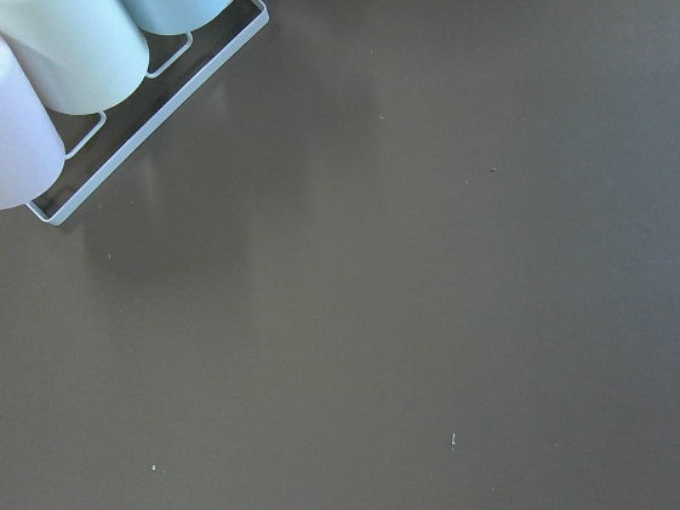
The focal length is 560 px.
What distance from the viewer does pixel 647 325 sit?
15.48 inches

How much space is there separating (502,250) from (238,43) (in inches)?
9.88

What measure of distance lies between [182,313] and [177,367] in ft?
0.13

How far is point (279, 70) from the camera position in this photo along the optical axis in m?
0.43

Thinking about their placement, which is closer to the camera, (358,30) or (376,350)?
(376,350)

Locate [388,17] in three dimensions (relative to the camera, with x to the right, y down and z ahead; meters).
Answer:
(0.037, -0.182, 0.432)

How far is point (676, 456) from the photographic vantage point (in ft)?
1.25

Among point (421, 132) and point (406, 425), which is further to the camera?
point (421, 132)

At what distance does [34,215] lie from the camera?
42.0 cm

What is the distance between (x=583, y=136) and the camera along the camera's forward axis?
413 millimetres

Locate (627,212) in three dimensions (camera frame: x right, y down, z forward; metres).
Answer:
(0.206, -0.030, 0.404)

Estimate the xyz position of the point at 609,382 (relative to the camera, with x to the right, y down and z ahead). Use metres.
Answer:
(0.186, 0.088, 0.389)

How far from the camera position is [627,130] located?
413 mm

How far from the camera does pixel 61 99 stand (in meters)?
0.33

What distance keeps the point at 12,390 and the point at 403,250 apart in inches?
11.72

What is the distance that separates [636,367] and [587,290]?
0.06 metres

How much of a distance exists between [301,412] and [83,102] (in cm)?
24.3

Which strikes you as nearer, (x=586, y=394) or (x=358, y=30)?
(x=586, y=394)

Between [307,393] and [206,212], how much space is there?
0.493 ft

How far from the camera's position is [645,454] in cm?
38.1

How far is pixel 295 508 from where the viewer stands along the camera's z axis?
38.5 cm
